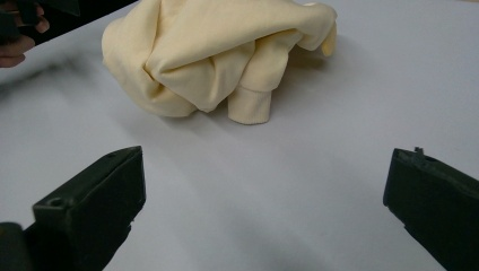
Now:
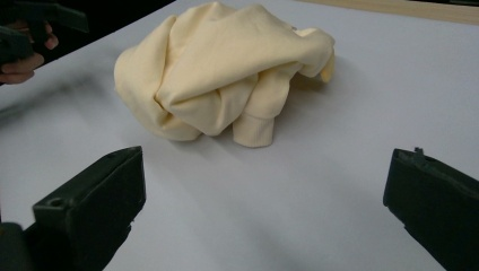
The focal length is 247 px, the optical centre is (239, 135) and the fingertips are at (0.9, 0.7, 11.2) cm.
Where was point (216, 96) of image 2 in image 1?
[209, 66]
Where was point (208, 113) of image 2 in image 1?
[201, 84]
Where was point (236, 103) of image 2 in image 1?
[231, 74]
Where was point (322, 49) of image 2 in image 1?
[323, 17]
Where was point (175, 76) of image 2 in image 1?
[166, 42]
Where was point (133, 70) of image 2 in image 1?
[122, 39]
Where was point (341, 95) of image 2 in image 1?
[342, 73]
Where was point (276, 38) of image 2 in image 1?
[274, 3]
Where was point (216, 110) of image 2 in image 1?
[209, 81]
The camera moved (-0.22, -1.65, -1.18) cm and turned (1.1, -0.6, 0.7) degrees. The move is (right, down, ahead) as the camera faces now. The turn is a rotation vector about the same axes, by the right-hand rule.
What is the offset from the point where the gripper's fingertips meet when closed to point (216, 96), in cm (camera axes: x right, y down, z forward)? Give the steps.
Same point in image 1: (209, 66)
Lens distortion: small
Without the rotation = (209, 66) rotated by (-1.1, 0.6, -0.7) degrees = (211, 72)
Disparity in y = 72 − 96 = -24 px
Pixels from centre = 72 − 135 = -63 px
Depth = (focal length × move down − pixels from centre × move ahead) ÷ disparity = (247 × (-1.65) − (-63) × (-1.18)) ÷ (-24) = (-407.55 − 74.34) ÷ (-24) = -481.89 ÷ (-24) = 20.1 cm
Right of the camera = (x − centre x) × depth ÷ focal length = (216 − 239) × 20.1 ÷ 247 = -1.9 cm
Down from the camera = (y − centre y) × depth ÷ focal length = (96 − 135) × 20.1 ÷ 247 = -3.2 cm
Offset = (right, down, depth) − fingertips = (-1.9, -3.2, 20.1) − (0.9, 0.7, 11.2) = (-2.8, -3.9, 8.9) cm
Is that point where the fingertips would close? no
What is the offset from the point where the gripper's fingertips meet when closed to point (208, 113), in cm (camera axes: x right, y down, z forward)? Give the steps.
Same point in image 1: (201, 84)
Lens distortion: small
Without the rotation = (201, 84) rotated by (-1.1, 0.6, -0.7) degrees = (203, 89)
Disparity in y = 89 − 113 = -24 px
Pixels from centre = 89 − 135 = -46 px
Depth = (focal length × move down − pixels from centre × move ahead) ÷ disparity = (247 × (-1.65) − (-46) × (-1.18)) ÷ (-24) = (-407.55 − 54.28) ÷ (-24) = -461.83 ÷ (-24) = 19.2 cm
Right of the camera = (x − centre x) × depth ÷ focal length = (208 − 239) × 19.2 ÷ 247 = -2.4 cm
Down from the camera = (y − centre y) × depth ÷ focal length = (113 − 135) × 19.2 ÷ 247 = -1.7 cm
Offset = (right, down, depth) − fingertips = (-2.4, -1.7, 19.2) − (0.9, 0.7, 11.2) = (-3.3, -2.4, 8.0) cm
Is that point where the fingertips would close? no
